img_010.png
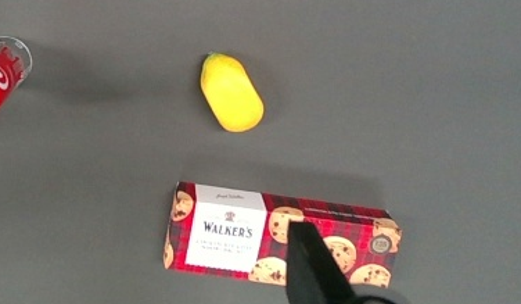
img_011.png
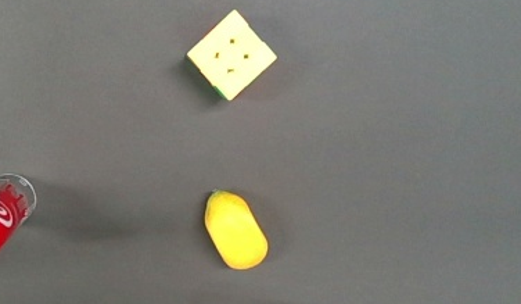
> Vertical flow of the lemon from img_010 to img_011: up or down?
Down.
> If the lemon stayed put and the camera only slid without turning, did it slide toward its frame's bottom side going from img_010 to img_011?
No.
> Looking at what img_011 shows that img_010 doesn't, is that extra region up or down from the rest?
Up.
